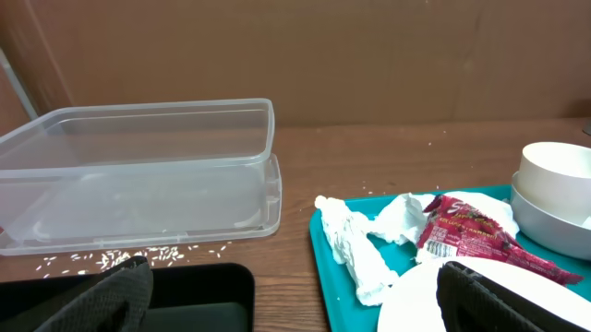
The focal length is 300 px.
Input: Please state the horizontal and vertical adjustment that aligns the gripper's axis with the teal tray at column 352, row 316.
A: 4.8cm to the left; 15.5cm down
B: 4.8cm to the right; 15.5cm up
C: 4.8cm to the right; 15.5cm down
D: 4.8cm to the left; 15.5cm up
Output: C
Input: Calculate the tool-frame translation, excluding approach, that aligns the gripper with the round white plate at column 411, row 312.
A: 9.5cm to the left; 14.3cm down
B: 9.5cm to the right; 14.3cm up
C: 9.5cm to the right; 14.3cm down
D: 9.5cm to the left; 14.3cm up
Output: C
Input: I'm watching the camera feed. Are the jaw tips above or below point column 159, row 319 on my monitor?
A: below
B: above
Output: B
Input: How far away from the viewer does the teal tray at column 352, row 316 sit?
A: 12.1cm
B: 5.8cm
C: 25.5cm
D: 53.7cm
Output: C
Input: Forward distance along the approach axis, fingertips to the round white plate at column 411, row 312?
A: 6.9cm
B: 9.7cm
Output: B
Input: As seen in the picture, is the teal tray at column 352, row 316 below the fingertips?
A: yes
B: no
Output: A
